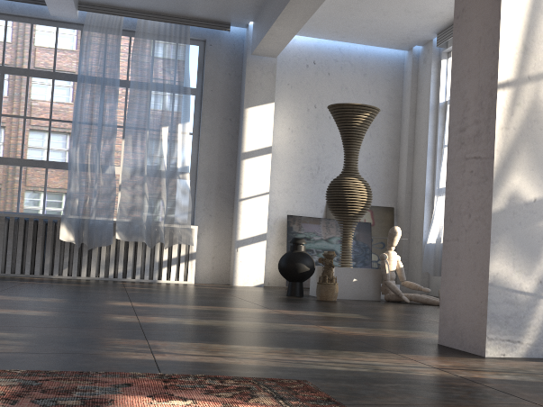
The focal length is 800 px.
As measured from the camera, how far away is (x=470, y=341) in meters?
3.83

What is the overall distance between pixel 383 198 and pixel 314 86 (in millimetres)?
2118

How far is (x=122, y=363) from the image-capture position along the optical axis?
2976mm

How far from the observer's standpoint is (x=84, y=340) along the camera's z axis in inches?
145

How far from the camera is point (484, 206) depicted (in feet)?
12.4

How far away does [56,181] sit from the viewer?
12.0 meters

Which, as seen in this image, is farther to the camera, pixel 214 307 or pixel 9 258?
pixel 9 258

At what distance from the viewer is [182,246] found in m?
12.0

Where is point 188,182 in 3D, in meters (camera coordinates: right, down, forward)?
(-1.20, -0.31, 11.93)

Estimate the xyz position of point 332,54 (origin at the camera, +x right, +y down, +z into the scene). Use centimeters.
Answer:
(99, -241, 1294)

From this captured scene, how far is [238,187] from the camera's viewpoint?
40.0 feet

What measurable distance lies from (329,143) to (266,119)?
3.92 feet

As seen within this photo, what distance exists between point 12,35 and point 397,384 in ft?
34.9

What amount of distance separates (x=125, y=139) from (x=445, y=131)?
4.66 m

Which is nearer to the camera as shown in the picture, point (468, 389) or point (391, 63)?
point (468, 389)

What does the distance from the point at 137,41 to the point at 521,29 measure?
29.5 feet

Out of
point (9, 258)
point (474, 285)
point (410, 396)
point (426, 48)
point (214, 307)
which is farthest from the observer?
point (426, 48)

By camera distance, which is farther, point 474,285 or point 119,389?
point 474,285

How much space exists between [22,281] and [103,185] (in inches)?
88.4

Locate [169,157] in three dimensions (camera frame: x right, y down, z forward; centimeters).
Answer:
(-149, -68, 1208)

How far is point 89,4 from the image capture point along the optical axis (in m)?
12.0

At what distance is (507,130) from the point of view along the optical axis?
12.3ft

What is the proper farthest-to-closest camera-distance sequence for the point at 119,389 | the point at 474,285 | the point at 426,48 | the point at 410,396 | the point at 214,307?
the point at 426,48
the point at 214,307
the point at 474,285
the point at 410,396
the point at 119,389
